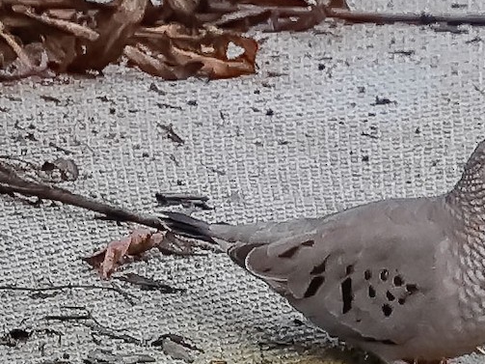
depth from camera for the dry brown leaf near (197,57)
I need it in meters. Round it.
0.99

